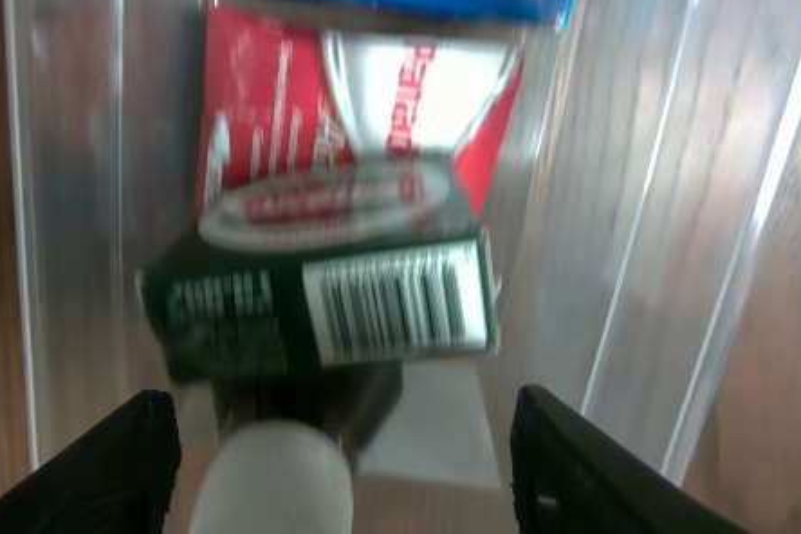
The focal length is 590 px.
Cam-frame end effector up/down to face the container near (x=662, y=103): up
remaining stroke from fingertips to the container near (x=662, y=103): 11.3 cm
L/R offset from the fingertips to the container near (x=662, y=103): right by 10.8 cm
